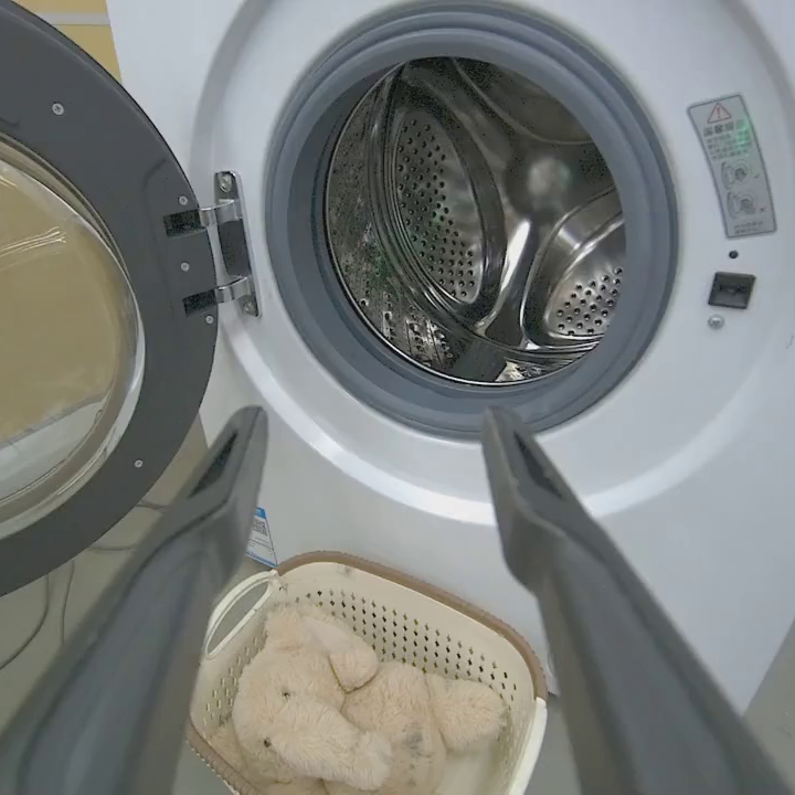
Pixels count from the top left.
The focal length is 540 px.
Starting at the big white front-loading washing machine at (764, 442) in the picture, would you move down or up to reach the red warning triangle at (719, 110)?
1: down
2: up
2
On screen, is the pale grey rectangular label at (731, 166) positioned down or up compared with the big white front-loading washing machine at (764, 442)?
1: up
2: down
1
